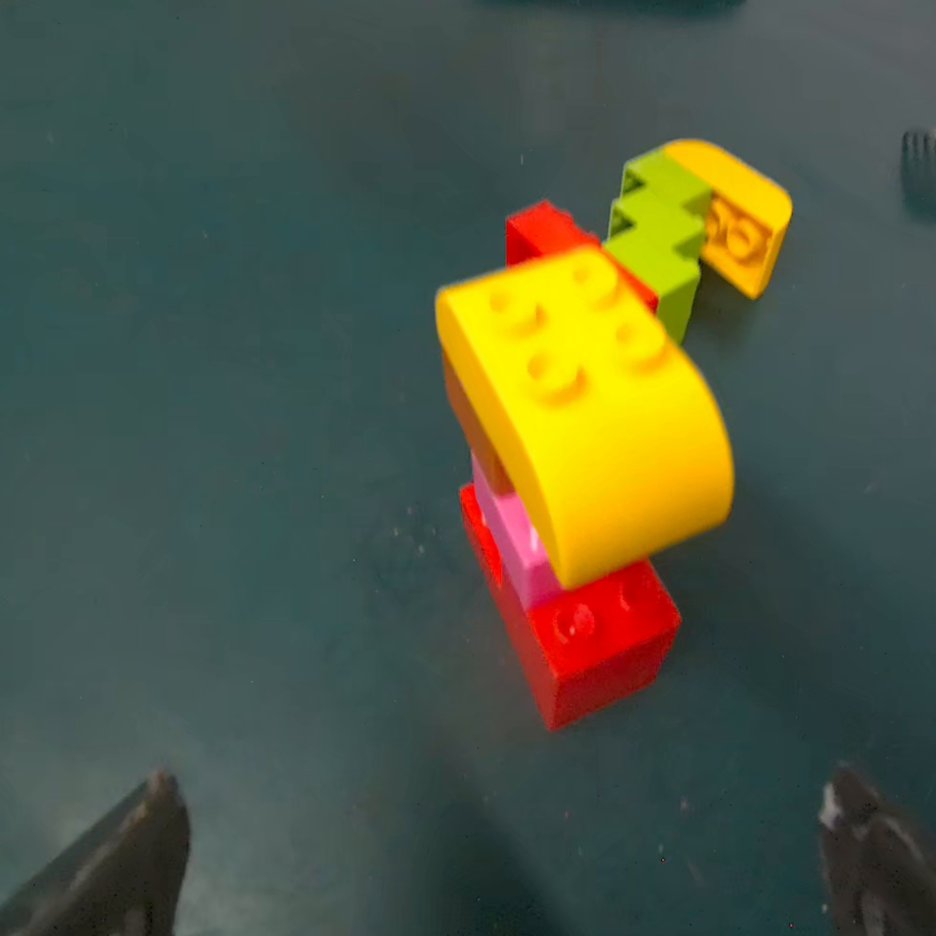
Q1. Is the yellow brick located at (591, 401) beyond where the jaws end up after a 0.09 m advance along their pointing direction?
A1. no

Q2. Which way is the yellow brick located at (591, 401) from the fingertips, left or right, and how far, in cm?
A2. right by 1.7 cm

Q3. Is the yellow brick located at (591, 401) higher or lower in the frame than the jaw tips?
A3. higher

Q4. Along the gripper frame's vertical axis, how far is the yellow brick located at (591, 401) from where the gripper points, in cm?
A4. up by 4.4 cm

